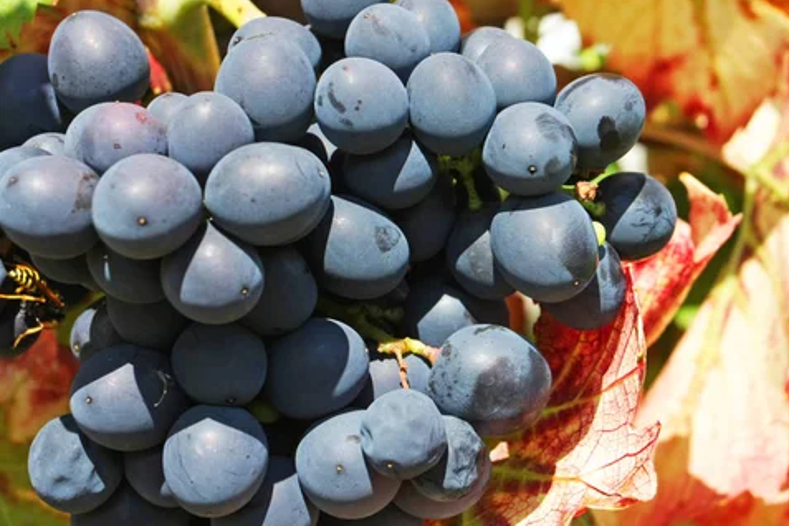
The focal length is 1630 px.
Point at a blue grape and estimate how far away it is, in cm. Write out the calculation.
Position in the image: (268, 194)
Edge pixels: (204, 197), (329, 191)
Span in pixels = sqrt((329 - 204)^2 + (197 - 191)^2) = 125 px
Physical span: about 1.9 cm
Distance = focal length * physical span / span in pixels = 1630 * 1.9 / 125 = 24.8 cm
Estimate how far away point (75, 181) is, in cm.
24.7
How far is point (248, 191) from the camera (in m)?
0.245
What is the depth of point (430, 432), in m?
0.254
